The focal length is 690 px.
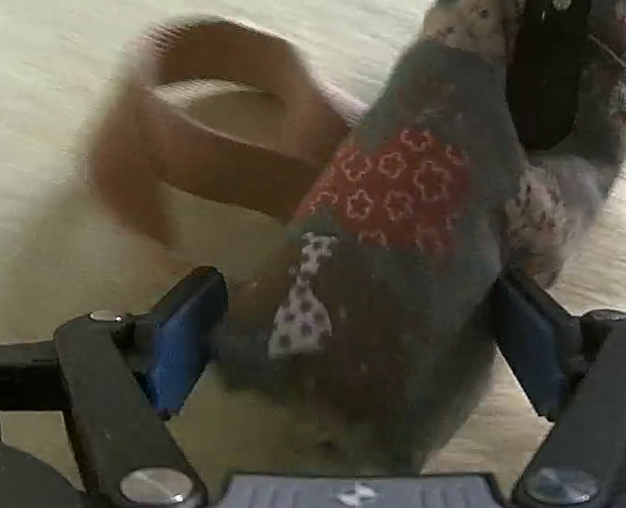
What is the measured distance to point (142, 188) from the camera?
23.8cm

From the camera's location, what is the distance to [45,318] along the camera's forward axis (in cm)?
23.1

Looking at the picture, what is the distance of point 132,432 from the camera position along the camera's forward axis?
79 mm

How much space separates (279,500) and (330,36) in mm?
252

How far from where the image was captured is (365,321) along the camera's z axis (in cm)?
14.2

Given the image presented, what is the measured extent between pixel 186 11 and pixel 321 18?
0.06 meters

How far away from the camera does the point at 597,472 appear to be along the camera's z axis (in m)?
0.07

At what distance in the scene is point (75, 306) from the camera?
0.23m

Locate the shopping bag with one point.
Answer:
(406, 188)

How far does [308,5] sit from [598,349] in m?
0.24

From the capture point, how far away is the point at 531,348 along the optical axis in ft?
0.39

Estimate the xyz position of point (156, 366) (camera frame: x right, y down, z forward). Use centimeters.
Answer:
(-2.5, 1.9, 11.1)

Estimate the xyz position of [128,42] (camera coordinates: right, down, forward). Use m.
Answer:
(-0.084, -0.092, 0.295)

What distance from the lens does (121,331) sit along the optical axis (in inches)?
4.42
